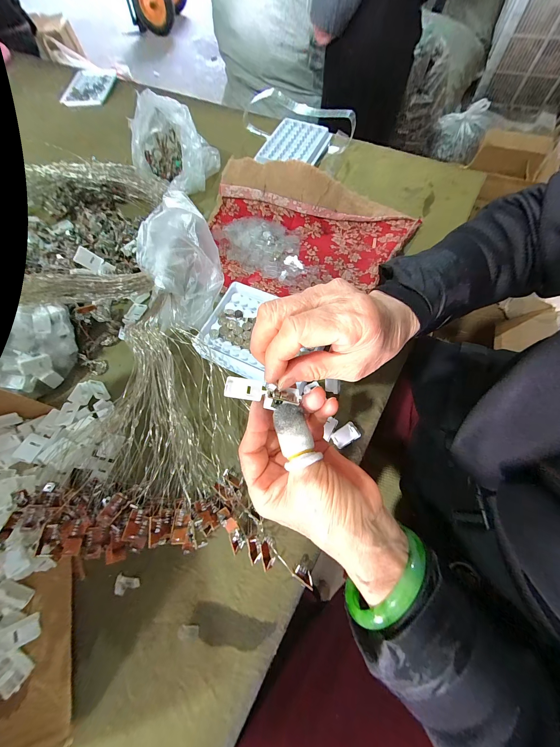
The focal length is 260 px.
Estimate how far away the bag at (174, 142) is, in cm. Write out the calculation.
Edge pixels: (129, 120), (219, 169)
True size ≈ 15.8 cm
Size in pixels = √((219 − 129)² + (169 − 120)²) = 102 px
Distance from the camera = focal length × true size ÷ size in pixels = 260 × 15.8 ÷ 102 = 40.3 cm
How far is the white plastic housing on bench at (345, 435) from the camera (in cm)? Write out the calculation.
Edge pixels: (333, 444), (357, 428)
True size ≈ 2.9 cm
Size in pixels = √((357 − 333)² + (444 − 428)²) = 29 px
Distance from the camera = focal length × true size ÷ size in pixels = 260 × 2.9 ÷ 29 = 26.0 cm
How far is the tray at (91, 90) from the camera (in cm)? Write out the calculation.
Edge pixels: (60, 103), (115, 71)
True size ≈ 14.0 cm
Size in pixels = √((115 − 60)² + (103 − 71)²) = 64 px
Distance from the camera = focal length × true size ÷ size in pixels = 260 × 14.0 ÷ 64 = 56.9 cm
